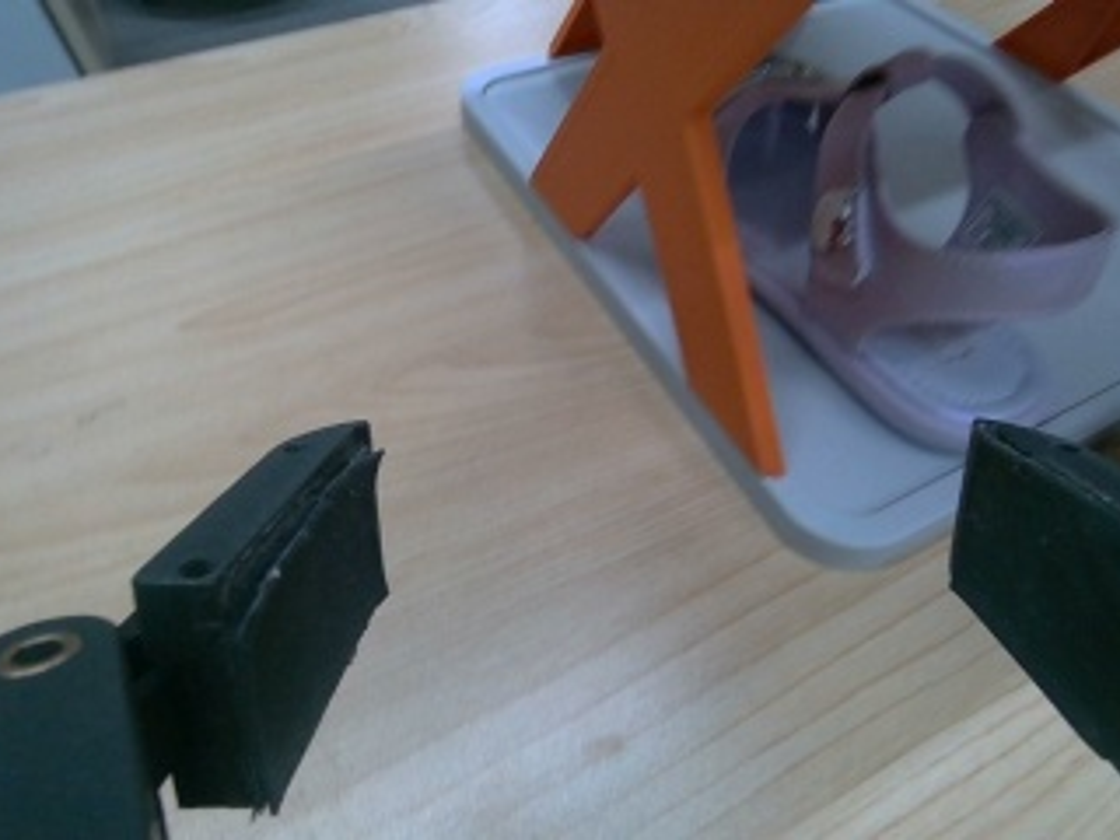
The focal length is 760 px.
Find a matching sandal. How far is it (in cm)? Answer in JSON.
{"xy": [897, 306], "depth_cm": 19.1}
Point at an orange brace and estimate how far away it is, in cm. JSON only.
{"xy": [680, 43], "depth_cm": 16.1}
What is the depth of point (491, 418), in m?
0.23
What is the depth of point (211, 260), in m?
0.27
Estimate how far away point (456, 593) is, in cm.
19.3
